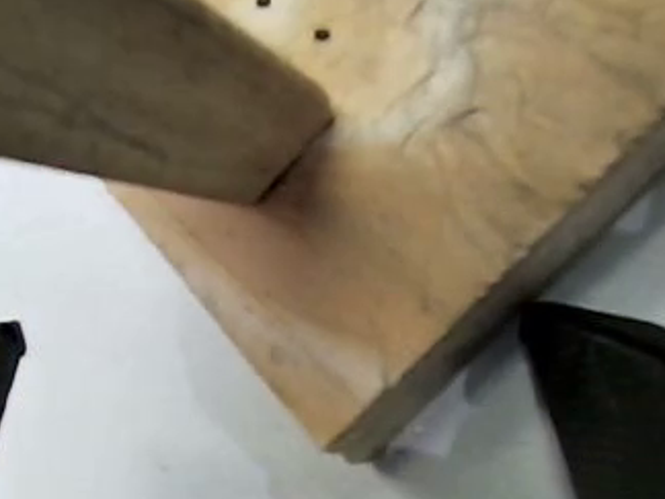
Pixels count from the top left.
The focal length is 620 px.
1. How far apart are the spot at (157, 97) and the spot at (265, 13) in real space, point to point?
Around 1.8 inches.
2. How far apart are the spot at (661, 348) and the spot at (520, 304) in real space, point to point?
Around 1.0 inches.
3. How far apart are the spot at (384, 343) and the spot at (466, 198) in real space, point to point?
Around 0.9 inches.
